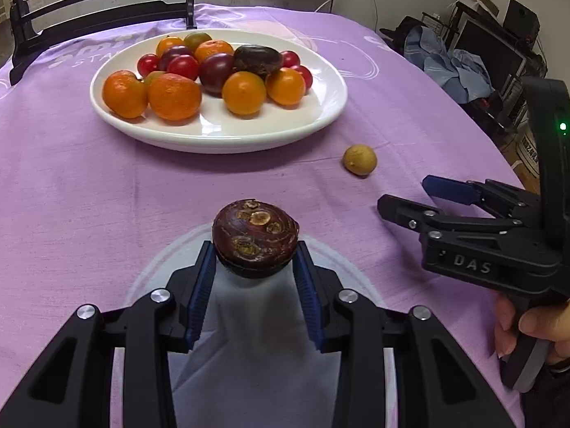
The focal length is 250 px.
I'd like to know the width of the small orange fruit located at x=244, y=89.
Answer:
around 3.6 cm
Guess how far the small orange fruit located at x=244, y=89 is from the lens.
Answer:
around 19.2 cm
